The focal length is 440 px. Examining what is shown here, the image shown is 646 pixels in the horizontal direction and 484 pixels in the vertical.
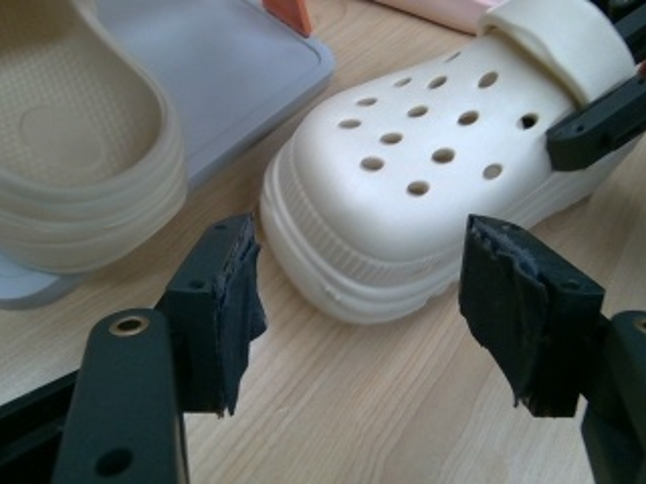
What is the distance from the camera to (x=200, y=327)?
0.243ft

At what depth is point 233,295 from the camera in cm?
8.4

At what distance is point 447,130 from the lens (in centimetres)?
17.9

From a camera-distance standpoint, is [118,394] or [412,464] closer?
[118,394]

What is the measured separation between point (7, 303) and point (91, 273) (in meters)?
0.033

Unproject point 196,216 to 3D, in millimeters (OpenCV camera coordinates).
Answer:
(-64, -13, 221)

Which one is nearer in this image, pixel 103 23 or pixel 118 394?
pixel 118 394

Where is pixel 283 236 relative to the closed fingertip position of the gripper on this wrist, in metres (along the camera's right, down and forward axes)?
(-0.024, -0.004, 0.064)

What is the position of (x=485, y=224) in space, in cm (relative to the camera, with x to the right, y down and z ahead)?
(3.6, -0.4, 9.8)

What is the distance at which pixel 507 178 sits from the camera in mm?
176

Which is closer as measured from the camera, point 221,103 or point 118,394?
point 118,394

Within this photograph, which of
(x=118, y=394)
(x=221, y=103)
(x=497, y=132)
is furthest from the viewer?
(x=221, y=103)

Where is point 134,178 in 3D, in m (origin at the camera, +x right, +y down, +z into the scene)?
(-0.066, -0.022, 0.152)

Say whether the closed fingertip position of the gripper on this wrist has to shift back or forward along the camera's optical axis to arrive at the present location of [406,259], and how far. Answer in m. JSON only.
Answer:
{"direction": "forward", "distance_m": 0.049}

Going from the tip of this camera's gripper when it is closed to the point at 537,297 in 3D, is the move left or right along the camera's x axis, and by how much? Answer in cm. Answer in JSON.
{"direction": "right", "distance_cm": 2.8}

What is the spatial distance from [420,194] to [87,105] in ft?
0.468

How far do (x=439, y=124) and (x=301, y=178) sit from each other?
63mm

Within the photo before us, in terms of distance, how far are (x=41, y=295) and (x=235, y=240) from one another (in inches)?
5.09

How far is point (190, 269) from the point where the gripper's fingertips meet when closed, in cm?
4.5

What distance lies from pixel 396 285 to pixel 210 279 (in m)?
0.110

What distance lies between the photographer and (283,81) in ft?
0.884

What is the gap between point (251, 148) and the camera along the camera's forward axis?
0.251 meters

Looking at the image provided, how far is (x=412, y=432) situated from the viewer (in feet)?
0.643

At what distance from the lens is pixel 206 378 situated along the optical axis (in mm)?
76

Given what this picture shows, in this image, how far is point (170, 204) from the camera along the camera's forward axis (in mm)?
179

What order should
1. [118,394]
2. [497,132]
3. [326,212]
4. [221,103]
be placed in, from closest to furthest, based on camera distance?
[118,394] → [326,212] → [497,132] → [221,103]

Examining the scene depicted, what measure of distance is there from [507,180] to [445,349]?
0.091 m
